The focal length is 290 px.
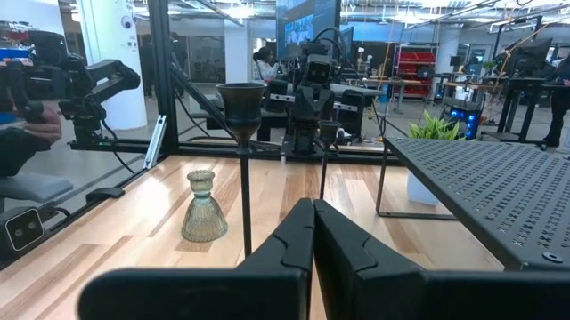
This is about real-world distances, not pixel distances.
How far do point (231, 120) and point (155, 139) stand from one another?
1.947ft

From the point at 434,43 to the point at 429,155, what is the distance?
4.41 m

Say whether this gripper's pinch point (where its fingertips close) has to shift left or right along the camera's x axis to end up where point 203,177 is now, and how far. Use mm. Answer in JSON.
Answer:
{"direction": "left", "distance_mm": 124}

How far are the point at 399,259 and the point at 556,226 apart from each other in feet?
0.77

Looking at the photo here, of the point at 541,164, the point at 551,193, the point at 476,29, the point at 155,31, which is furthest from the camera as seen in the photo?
the point at 476,29

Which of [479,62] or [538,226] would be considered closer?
[538,226]

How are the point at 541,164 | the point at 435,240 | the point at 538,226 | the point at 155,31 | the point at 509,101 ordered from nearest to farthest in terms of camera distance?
the point at 538,226 < the point at 541,164 < the point at 435,240 < the point at 155,31 < the point at 509,101

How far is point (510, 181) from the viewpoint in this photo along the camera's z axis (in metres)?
0.30

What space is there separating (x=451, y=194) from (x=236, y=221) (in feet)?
1.02

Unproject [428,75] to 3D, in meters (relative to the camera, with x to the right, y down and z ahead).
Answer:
(2.010, -1.226, 4.051)

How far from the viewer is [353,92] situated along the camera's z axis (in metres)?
0.55

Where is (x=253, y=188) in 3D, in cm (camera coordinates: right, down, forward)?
(-6.4, 5.3, 58.8)

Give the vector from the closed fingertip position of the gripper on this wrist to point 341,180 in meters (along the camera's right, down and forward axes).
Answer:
(0.114, 0.022, 0.537)

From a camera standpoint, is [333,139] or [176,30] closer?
[333,139]

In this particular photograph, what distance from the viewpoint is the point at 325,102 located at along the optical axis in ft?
1.70

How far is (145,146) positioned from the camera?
0.77 meters

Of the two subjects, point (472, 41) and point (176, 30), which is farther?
point (472, 41)

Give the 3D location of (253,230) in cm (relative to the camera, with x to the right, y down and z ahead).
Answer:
(-4.9, 10.4, 44.5)

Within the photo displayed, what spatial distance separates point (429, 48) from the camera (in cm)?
400.2

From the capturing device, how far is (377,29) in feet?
13.13

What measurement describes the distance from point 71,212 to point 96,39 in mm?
3391

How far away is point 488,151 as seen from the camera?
40.4 centimetres

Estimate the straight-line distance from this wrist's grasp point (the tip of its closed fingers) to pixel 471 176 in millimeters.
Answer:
273

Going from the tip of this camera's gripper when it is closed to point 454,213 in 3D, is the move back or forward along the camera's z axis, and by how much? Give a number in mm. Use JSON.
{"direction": "forward", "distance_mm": 141}

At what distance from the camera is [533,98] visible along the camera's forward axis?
3476 mm

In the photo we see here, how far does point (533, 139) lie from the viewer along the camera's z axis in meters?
3.70

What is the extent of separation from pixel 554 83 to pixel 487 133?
0.91 metres
